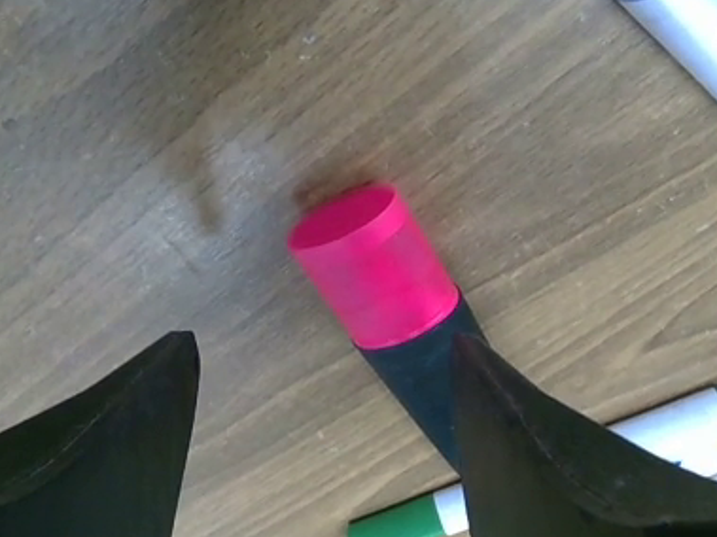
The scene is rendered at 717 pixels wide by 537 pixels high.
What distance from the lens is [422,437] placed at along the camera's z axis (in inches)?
8.32

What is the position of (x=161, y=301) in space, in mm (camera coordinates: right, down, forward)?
(-47, 8, 176)

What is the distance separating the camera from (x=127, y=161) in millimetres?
153

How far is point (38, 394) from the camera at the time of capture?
0.623ft

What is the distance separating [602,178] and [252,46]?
8.1 cm

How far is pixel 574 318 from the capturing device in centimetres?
18.9

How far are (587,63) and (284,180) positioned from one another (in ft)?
0.219

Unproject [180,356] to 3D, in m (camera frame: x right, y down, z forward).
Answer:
(-0.032, 0.016, 0.134)

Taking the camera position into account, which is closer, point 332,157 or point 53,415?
point 53,415

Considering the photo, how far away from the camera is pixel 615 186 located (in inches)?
6.54

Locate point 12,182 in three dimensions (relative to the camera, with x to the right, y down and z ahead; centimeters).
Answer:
(-7.3, -1.8, 15.4)

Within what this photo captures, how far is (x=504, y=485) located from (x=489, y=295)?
0.089m

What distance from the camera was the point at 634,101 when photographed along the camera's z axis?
0.505ft

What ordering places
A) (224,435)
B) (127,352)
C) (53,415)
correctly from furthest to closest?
(224,435) > (127,352) > (53,415)

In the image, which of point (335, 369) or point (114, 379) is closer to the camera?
point (114, 379)

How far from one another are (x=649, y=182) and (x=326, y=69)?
3.06 inches

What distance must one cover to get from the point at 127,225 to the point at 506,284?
0.089m

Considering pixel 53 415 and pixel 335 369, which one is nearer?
pixel 53 415

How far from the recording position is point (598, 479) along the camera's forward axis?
0.077 metres

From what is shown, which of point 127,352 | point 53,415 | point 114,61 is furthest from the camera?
point 127,352

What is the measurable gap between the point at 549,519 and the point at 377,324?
0.090 m

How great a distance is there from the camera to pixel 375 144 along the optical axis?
15.6 centimetres

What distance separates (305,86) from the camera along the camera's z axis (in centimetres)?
14.7
